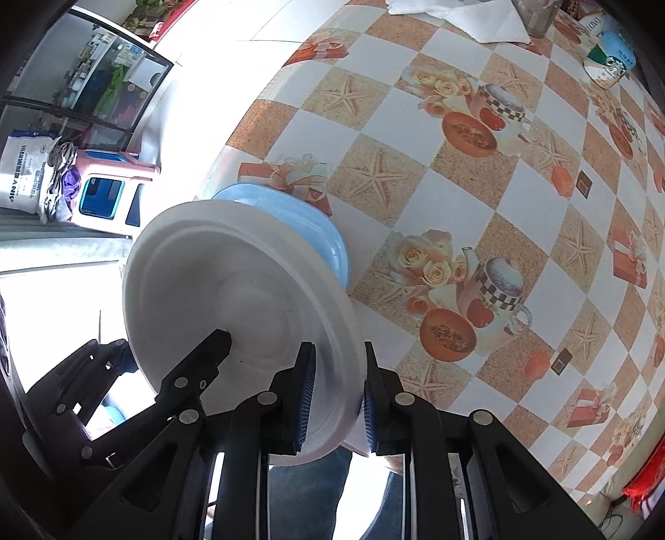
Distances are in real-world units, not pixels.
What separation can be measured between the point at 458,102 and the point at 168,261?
0.857 feet

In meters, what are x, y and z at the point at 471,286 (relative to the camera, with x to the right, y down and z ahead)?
(0.109, 0.003, 0.187)

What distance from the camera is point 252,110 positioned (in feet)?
0.705

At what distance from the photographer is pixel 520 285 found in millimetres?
177

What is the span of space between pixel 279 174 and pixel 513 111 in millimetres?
238

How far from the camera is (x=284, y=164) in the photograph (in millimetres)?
212

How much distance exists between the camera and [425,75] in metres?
0.174

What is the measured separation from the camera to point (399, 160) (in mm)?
191

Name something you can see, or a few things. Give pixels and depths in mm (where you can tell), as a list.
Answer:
- white cloth (477,16)
- light blue plate (299,216)
- desk (415,207): 192 mm
- green-and-blue cup (609,62)
- white plate (233,286): 146 mm

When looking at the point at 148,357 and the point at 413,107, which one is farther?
the point at 413,107

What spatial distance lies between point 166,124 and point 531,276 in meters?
1.318

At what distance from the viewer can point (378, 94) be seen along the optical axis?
0.187 m

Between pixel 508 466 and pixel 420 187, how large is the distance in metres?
0.194

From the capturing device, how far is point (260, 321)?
150mm

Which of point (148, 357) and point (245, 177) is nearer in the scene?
point (148, 357)

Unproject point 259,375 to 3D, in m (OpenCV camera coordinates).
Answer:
(-0.050, 0.060, 0.152)

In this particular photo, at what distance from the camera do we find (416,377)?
20.2cm
